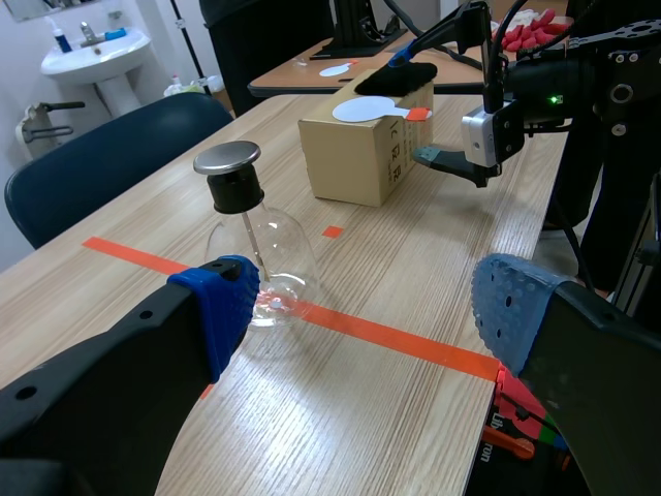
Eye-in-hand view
Q1. What's the camera depth reading for pixel (184,23) in centimeters?
A1. 186.2 cm

Q2. I'd like the distance from the camera to pixel (114,52). Give it in centimeters.
A2. 214.4 cm

Q3. How far into the scene is pixel (328,378), counting from the camera in centimeters?
A3. 31.1 cm

